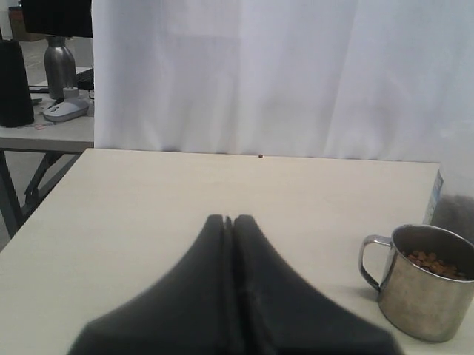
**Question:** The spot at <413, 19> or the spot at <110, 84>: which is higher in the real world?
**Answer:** spot at <413, 19>

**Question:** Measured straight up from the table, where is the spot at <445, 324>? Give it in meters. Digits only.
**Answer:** 0.021

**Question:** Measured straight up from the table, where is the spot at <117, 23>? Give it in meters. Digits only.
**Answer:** 0.225

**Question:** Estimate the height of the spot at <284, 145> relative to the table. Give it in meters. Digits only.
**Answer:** 0.025

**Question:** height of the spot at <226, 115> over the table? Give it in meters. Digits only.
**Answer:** 0.079

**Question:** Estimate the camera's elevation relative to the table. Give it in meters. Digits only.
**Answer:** 0.286

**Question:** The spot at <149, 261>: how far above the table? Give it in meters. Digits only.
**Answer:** 0.000

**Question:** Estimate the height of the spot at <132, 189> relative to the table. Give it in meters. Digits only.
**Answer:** 0.000

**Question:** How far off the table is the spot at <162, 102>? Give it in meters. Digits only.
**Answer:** 0.098

